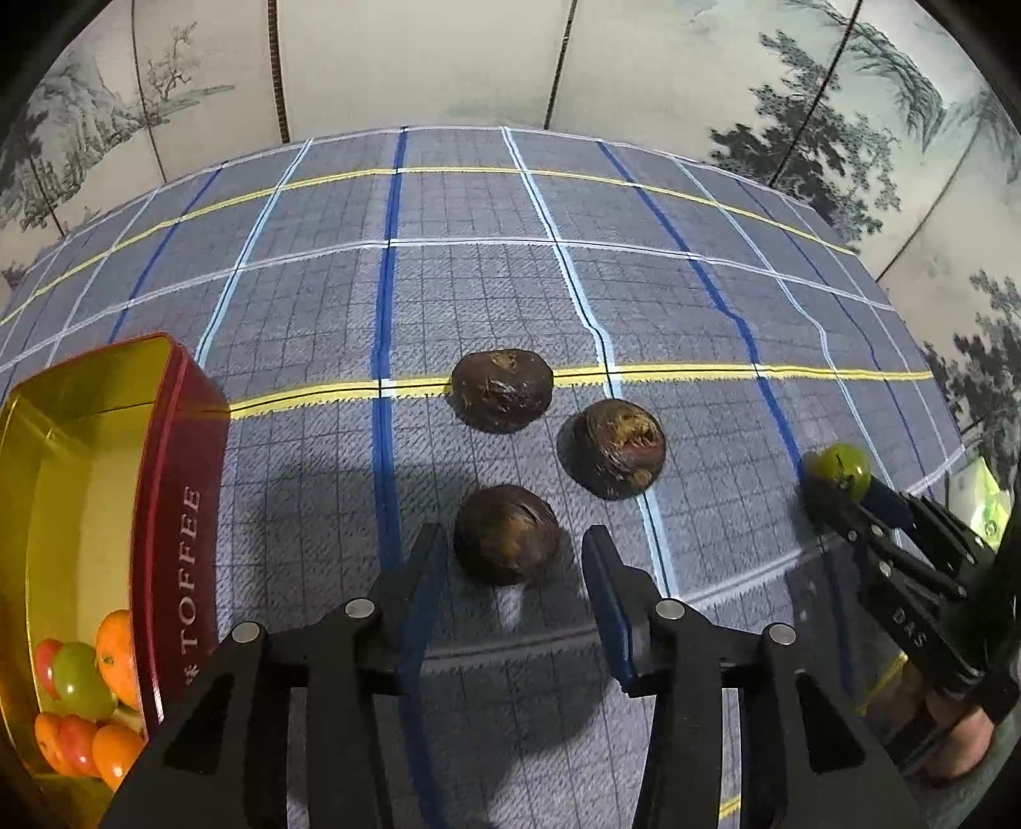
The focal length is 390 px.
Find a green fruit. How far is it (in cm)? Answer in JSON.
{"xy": [845, 464], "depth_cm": 14.5}
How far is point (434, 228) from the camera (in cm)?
22.0
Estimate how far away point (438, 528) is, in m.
0.111
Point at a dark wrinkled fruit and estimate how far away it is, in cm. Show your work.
Position in the image: (505, 528)
Edges: (506, 484), (506, 585)
Size in pixels = 585 - 484 = 101 px
Physical size: about 3.2 cm
Depth = focal length * physical size / size in pixels = 390 * 3.2 / 101 = 12.4 cm
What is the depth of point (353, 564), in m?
0.128
